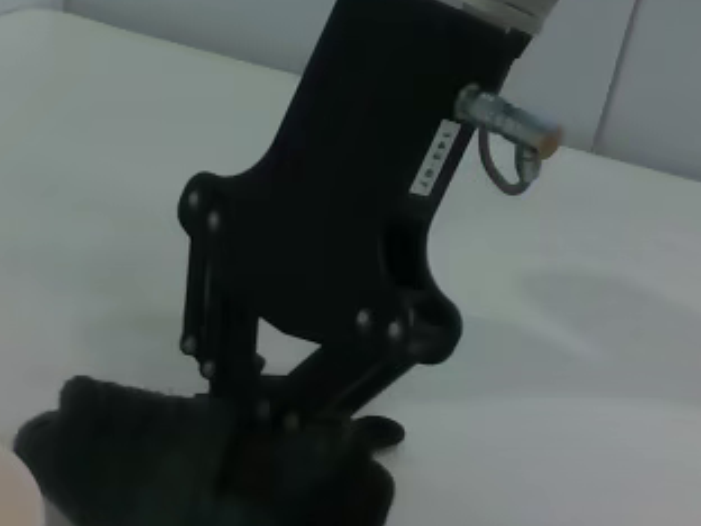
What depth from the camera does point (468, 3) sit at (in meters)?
0.341

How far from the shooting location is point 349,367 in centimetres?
36.5

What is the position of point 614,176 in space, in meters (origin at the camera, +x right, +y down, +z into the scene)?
(0.163, -0.054, 0.869)

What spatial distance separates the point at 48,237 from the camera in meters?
0.587

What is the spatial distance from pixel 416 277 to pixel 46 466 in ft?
0.376

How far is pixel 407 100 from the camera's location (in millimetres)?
348

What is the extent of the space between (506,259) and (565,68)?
0.262 m

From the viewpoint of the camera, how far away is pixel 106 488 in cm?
36.2

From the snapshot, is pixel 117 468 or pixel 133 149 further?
pixel 133 149

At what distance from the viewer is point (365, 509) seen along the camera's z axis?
38.1cm

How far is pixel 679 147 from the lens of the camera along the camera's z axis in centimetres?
91.0

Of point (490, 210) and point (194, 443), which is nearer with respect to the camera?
point (194, 443)

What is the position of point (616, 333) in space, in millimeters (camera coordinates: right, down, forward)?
(119, 31, 634)

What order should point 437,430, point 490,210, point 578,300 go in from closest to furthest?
1. point 437,430
2. point 578,300
3. point 490,210

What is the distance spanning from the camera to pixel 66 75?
819 millimetres

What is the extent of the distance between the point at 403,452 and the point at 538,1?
194mm

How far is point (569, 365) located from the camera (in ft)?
1.936

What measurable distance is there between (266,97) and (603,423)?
0.392m

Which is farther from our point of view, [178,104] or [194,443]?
[178,104]

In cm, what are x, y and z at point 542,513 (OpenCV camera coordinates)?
(6.3, 8.3, 47.3)

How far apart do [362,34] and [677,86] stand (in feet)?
1.936

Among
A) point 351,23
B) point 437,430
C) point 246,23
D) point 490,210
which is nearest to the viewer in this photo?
point 351,23

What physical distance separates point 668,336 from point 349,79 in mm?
336
